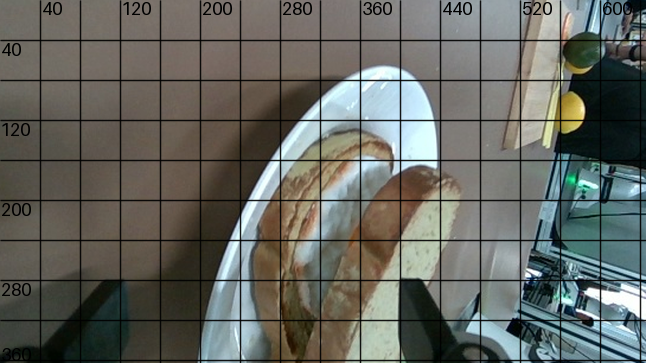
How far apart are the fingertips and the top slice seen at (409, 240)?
7.6 centimeters
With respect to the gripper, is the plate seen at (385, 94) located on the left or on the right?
right
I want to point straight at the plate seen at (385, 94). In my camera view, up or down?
up
